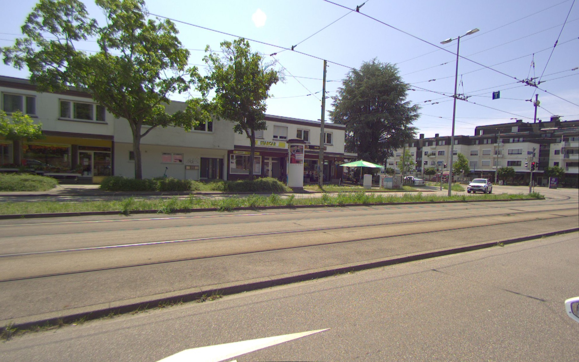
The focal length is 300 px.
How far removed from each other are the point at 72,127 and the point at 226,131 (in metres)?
12.0

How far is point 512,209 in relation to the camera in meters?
14.5

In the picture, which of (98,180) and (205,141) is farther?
(205,141)

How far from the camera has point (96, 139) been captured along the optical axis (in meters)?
25.0

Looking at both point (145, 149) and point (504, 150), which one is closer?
point (145, 149)

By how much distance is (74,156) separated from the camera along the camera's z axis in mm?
24279

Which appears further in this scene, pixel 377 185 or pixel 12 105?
pixel 377 185

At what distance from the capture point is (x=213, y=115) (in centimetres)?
2778

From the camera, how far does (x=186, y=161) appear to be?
28.6 meters

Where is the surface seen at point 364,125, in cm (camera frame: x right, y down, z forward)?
(1086, -830, 4409)

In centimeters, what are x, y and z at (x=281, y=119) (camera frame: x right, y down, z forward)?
(-111, -646, 3158)

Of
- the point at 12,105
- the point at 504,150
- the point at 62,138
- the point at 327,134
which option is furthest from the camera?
the point at 504,150

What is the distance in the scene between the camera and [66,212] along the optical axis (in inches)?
333

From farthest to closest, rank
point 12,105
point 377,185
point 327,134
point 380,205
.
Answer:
1. point 327,134
2. point 377,185
3. point 12,105
4. point 380,205

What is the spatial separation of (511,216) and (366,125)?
3369 cm

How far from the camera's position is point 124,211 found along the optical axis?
9.12m

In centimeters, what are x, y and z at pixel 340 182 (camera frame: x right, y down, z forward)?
(557, -5, 3401)

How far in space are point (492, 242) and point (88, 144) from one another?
2880 cm

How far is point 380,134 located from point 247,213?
134ft

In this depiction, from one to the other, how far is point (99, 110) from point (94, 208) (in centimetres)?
1869

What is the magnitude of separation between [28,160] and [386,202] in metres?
27.0

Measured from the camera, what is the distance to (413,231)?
813cm

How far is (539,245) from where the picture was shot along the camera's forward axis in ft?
24.1
